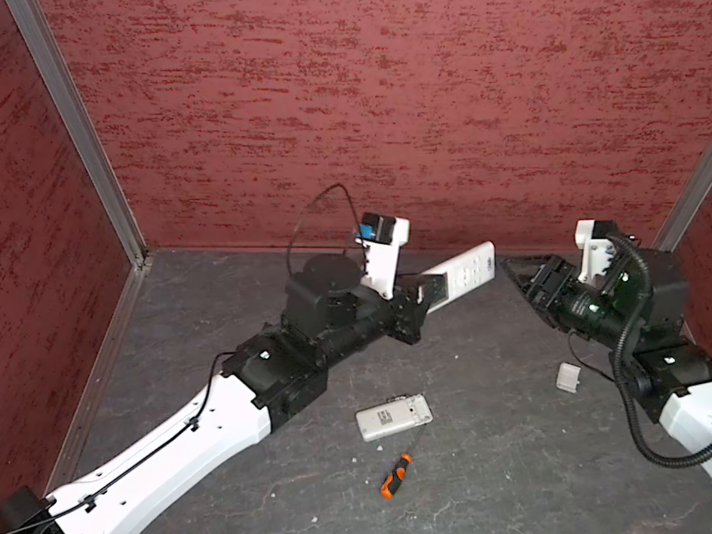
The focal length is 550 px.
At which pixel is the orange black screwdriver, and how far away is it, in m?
(397, 475), 0.887 m
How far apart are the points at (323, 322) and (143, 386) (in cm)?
62.2
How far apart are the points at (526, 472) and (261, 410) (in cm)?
57.8
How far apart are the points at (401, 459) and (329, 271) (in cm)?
49.5
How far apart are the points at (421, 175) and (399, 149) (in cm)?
7.7
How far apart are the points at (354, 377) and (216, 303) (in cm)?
34.9
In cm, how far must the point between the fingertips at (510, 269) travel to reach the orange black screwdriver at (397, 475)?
38.3
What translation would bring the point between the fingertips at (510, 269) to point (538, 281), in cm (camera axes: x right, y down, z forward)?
1.4, 2.0, -8.6
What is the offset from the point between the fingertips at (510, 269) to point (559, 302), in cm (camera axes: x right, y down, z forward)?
4.0, 4.5, -8.4
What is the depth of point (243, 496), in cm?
88.5
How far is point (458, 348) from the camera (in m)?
1.077
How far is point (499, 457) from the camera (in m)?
0.931
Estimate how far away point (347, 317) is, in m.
0.540
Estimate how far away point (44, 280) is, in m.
0.926
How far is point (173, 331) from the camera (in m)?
1.095
